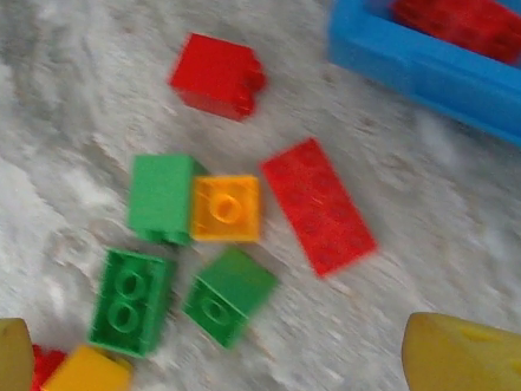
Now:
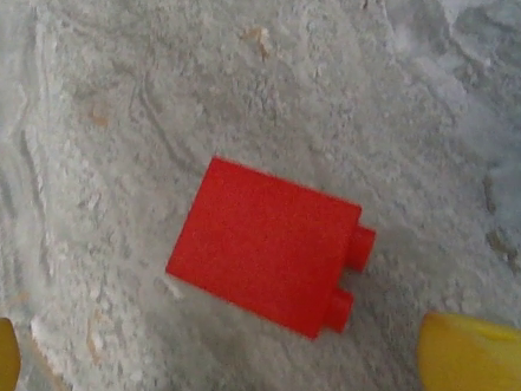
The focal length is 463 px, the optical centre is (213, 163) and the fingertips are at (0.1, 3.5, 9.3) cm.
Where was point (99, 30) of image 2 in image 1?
out of view
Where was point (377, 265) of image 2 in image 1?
[270, 91]
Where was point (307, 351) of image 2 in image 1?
[236, 131]
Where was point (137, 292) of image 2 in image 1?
[151, 114]
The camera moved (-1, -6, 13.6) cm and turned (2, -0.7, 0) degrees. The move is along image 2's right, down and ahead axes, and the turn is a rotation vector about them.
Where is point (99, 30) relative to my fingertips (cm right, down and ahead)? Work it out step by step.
Match in image 1: out of view, so can't triangulate
Depth by eye ≈ 17.9 cm
Right of the camera = (x − centre x) × depth ÷ focal length = (99 − 213) × 17.9 ÷ 463 = -4.4 cm
Down from the camera = (y − centre y) × depth ÷ focal length = (30 − 163) × 17.9 ÷ 463 = -5.1 cm
From the fingertips = (right, down, depth) − fingertips = (-4.4, -5.1, 17.9) − (0.1, 3.5, 9.3) = (-4.5, -8.6, 8.6) cm
If I closed now, would that point be between the fingertips? no
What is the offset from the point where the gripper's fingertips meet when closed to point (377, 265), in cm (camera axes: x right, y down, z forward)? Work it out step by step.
Match in image 1: (270, 91)
Lens distortion: small
Corrected for the turn = (270, 91) rotated by (-2, 0.7, 0) degrees = (275, 107)
Parallax in y = 107 − 265 = -158 px
Pixels from centre = 107 − 163 = -56 px
Depth = (focal length × move down − pixels from centre × move ahead) ÷ parallax = (463 × (-6) − (-56) × 13.6) ÷ (-158) = (-2778 − (-761.6)) ÷ (-158) = -2016.4 ÷ (-158) = 12.8 cm
Right of the camera = (x − centre x) × depth ÷ focal length = (377 − 213) × 12.8 ÷ 463 = 4.5 cm
Down from the camera = (y − centre y) × depth ÷ focal length = (265 − 163) × 12.8 ÷ 463 = 2.8 cm
From the fingertips = (right, down, depth) − fingertips = (4.5, 2.8, 12.8) − (0.1, 3.5, 9.3) = (4.4, -0.7, 3.5) cm
If I closed now, would that point be between the fingertips? no
